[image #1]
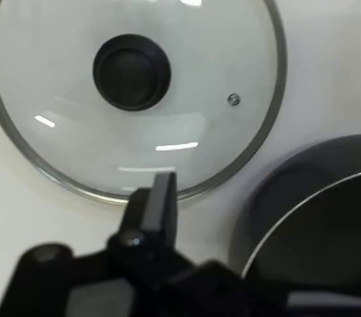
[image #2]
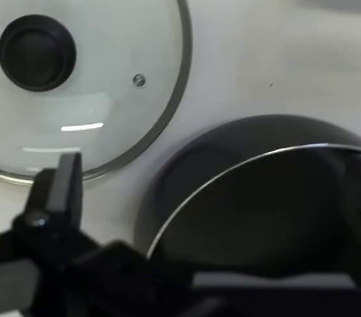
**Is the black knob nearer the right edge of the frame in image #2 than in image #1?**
No

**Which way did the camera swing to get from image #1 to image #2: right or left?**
Right

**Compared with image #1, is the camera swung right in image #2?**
Yes

